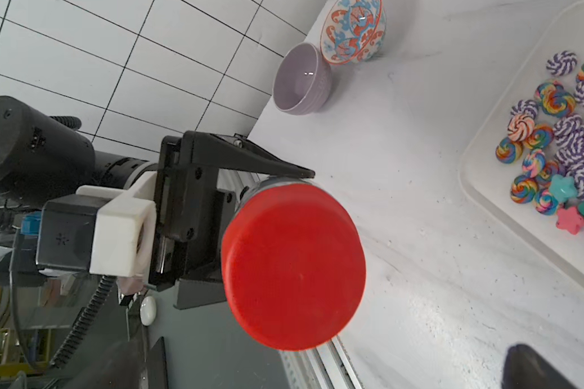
how far the lid seen at (291, 242) from gripper fingers Distance is 7.3cm.
